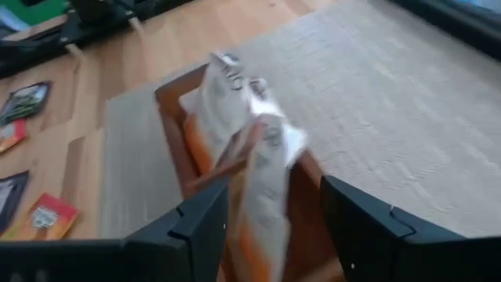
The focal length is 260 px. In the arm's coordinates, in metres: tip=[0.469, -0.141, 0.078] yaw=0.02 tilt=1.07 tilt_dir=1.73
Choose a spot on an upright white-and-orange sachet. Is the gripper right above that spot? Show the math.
Upright white-and-orange sachet: pixel (262, 176)
Where the gripper would land: (299, 237)
Offset right in the picture ≈ -0.012 m
Offset up in the picture ≈ 0.014 m
Picture right, in the arm's axes = (cos(yaw), sin(yaw)) = (cos(0.02), sin(0.02)) = (1.000, 0.020)
Picture up, in the arm's axes = (-sin(yaw), cos(yaw)) = (-0.020, 1.000)
Move = offset right × picture right + offset up × picture up = -0.012 × (1.000, 0.020) + 0.014 × (-0.020, 1.000) = (-0.012, 0.014) m
Target = tip + move = (0.469, -0.141) + (-0.012, 0.014) = (0.457, -0.127) m
Length of the move = √((-0.012)² + 0.014²) = 0.018 m
Lined up (within 0.02 m)? 0.018 < 0.02, so yes
